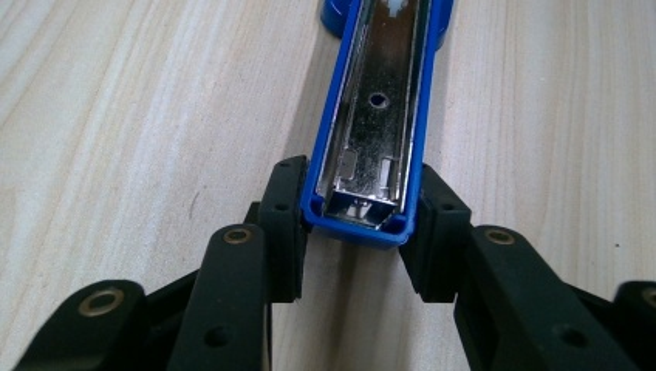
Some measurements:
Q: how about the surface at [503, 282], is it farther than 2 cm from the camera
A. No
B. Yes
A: B.
